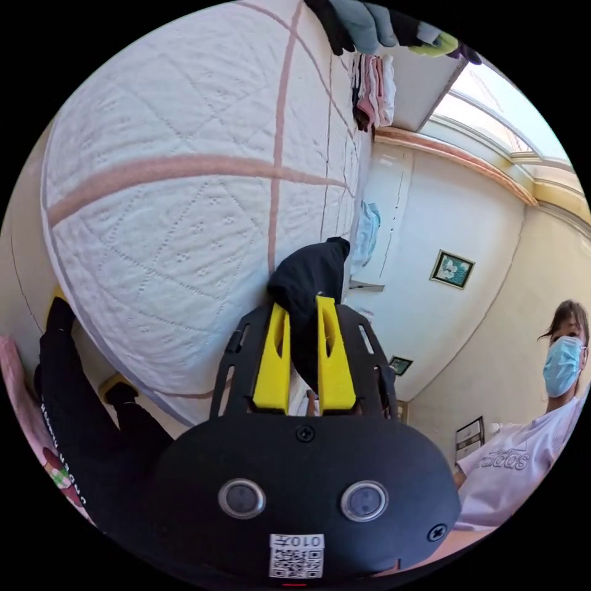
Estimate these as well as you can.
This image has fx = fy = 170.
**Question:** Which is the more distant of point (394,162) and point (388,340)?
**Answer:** point (388,340)

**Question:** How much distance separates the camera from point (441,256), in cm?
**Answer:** 194 cm

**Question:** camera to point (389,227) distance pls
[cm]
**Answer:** 199 cm

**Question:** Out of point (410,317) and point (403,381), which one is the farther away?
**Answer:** point (403,381)

